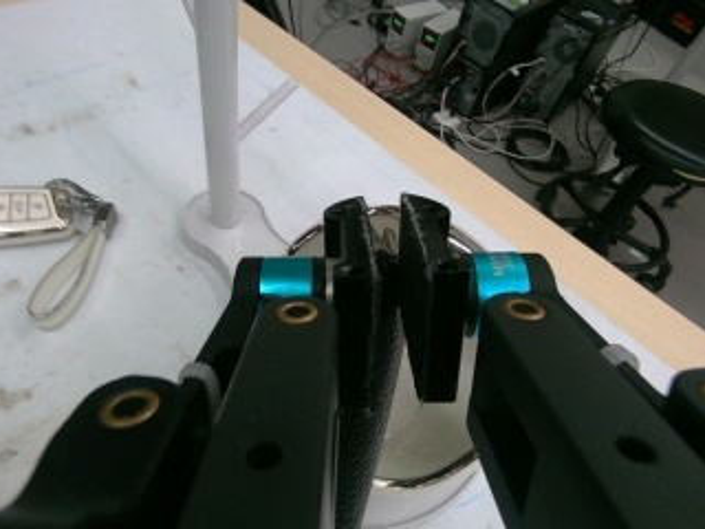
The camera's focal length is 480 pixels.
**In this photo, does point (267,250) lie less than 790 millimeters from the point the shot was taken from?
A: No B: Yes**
B: Yes

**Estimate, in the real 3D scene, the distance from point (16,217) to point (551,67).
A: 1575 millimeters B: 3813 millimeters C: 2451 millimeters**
A: 1575 millimeters

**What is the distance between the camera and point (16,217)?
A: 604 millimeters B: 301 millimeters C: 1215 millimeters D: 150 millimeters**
B: 301 millimeters

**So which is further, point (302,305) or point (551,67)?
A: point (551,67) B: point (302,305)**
A: point (551,67)

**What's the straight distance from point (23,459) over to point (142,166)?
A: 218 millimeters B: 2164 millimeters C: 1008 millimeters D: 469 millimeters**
A: 218 millimeters

